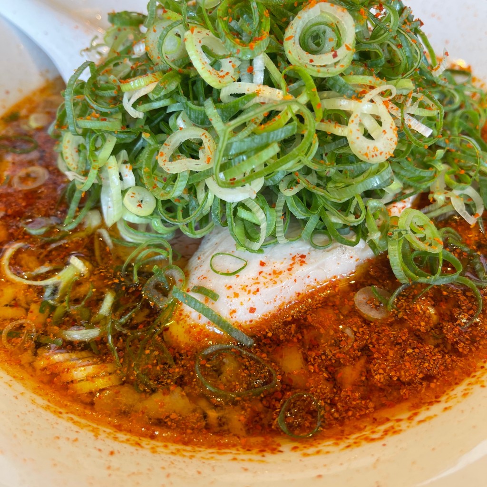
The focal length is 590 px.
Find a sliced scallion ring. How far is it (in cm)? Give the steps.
Position in the image: (227, 264)
Edge pixels: (209, 262), (246, 265)
Size in the image = √((246 - 209)² + (265 - 262)²) = 37 px
Physical size ≈ 1.0 cm
Depth = focal length · physical size / size in the image = 590 · 1.0 / 37 = 15.9 cm
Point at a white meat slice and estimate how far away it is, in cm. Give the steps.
Position in the image: (258, 283)
Edge pixels: (165, 333), (410, 203)
Size in the image = √((410 - 165)² + (333 - 203)²) = 277 px
Physical size ≈ 7.8 cm
Depth = focal length · physical size / size in the image = 590 · 7.8 / 277 = 16.6 cm
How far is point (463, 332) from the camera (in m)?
0.160
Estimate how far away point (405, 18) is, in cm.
16.9
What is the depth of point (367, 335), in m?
0.159
